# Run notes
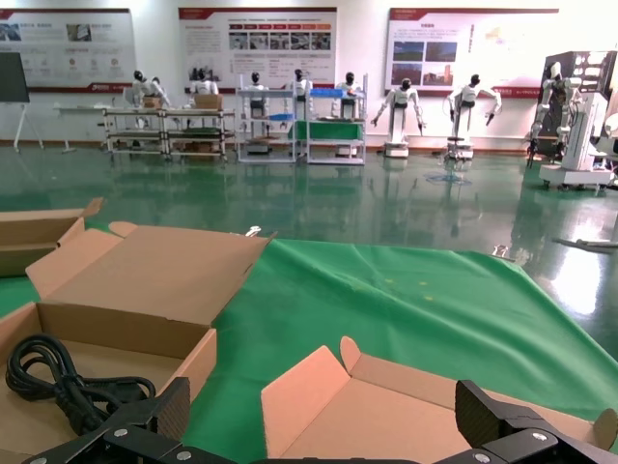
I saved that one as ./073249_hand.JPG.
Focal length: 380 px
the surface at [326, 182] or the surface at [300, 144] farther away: the surface at [300, 144]
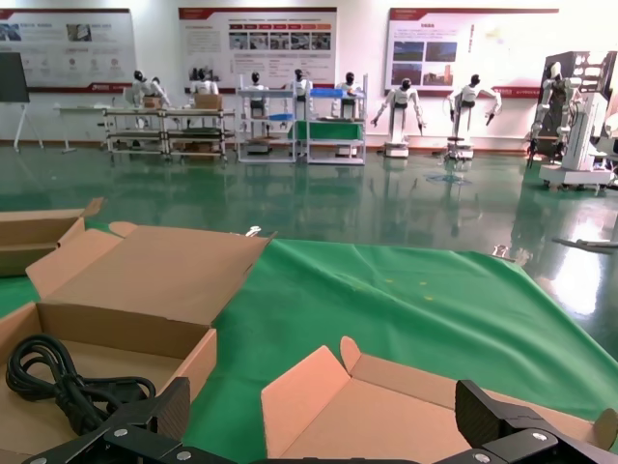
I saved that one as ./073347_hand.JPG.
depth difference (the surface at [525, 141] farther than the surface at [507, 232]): 7.7 feet
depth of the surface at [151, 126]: 18.1 feet
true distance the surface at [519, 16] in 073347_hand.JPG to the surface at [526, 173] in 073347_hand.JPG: 6.8 feet
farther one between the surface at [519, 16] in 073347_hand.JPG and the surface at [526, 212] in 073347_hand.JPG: the surface at [519, 16] in 073347_hand.JPG
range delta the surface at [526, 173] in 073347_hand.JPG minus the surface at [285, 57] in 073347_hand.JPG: -2.3 feet
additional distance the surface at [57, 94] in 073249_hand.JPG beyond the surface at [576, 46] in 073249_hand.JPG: 3.1 feet
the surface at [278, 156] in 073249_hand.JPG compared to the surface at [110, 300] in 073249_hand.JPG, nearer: the surface at [110, 300] in 073249_hand.JPG
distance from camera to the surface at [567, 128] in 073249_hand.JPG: 14.2 feet
